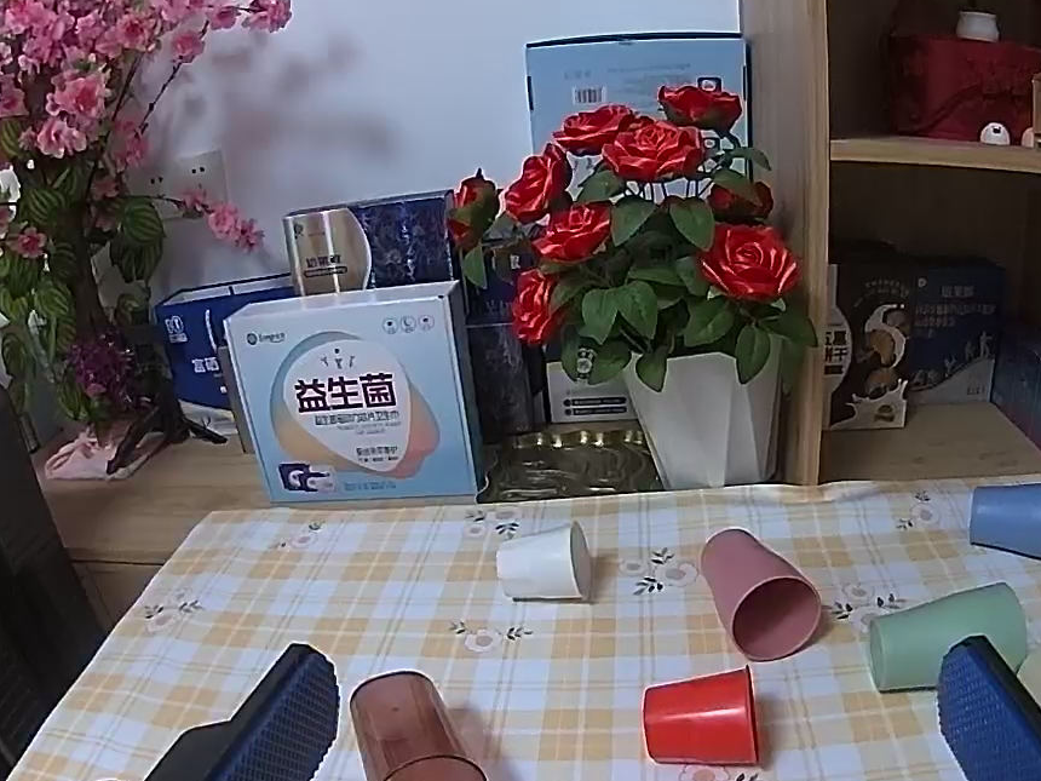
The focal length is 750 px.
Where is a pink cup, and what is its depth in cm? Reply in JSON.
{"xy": [789, 613], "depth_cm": 56.9}
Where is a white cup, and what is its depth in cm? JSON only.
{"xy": [547, 564], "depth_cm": 60.0}
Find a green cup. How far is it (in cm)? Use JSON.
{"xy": [910, 645], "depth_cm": 47.8}
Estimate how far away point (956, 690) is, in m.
0.106
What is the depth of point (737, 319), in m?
0.656
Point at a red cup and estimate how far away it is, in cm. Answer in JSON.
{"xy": [695, 723], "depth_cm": 43.2}
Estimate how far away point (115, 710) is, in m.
0.481
